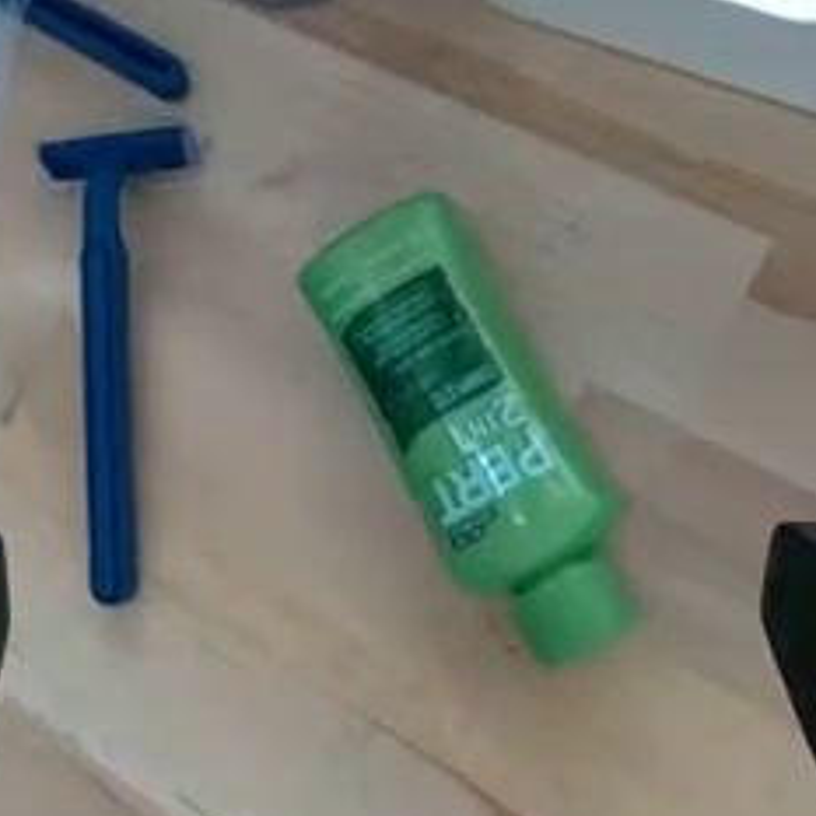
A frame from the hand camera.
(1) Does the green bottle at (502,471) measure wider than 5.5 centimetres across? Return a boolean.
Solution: False
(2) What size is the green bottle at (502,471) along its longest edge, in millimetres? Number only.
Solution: 99
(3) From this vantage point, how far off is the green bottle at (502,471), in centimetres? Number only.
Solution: 22.5
